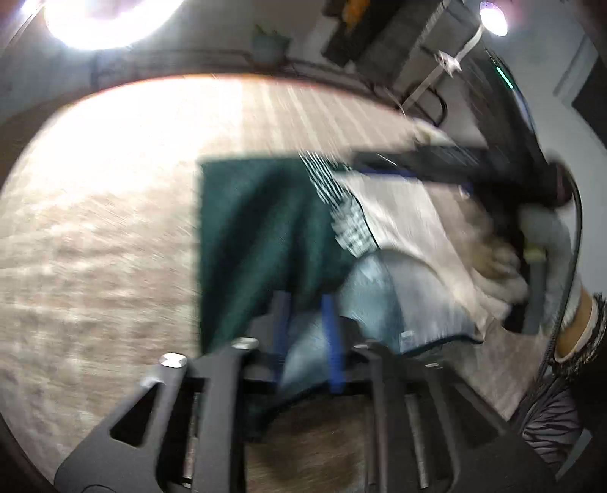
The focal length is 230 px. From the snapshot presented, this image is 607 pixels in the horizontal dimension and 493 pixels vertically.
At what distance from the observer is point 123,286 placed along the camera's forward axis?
13.2 centimetres

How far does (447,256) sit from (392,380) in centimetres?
21.5

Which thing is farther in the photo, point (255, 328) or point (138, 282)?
point (138, 282)

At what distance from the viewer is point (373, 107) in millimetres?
430

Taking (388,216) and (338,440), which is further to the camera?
(388,216)

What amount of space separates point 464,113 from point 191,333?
5.220 feet

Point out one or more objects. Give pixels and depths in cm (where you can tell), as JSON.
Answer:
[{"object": "white-spotted band", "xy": [342, 204]}, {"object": "table", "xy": [114, 227], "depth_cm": 14.9}]

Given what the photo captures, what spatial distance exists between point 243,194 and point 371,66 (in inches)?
26.79

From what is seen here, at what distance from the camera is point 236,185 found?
19.4 cm

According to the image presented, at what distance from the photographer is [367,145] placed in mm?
314

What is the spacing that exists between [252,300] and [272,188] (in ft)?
0.324

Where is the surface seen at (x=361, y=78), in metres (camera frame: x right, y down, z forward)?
(0.265, -0.754, 0.873)

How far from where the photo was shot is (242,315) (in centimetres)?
14.6

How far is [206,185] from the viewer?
0.626 ft

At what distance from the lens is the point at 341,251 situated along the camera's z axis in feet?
0.624

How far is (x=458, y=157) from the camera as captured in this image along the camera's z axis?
10.1 cm

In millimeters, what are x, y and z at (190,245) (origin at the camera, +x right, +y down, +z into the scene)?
(-87, 4, 164)

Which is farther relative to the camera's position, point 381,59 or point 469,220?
point 381,59
